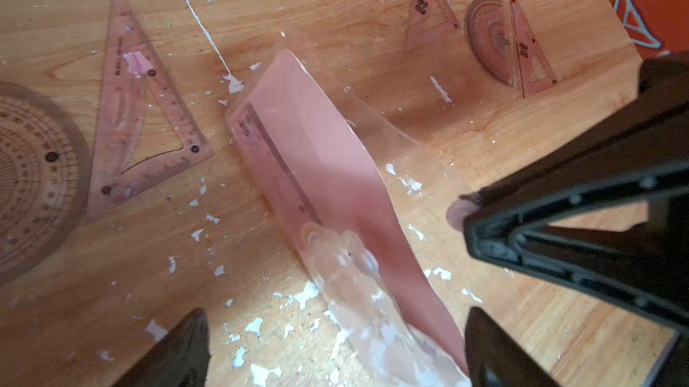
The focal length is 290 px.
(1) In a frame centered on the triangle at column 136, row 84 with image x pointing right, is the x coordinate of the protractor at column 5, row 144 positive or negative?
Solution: negative
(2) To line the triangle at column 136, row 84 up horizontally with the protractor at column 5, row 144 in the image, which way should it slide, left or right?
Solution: left
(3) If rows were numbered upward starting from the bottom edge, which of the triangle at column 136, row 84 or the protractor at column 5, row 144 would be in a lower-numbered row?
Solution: the protractor
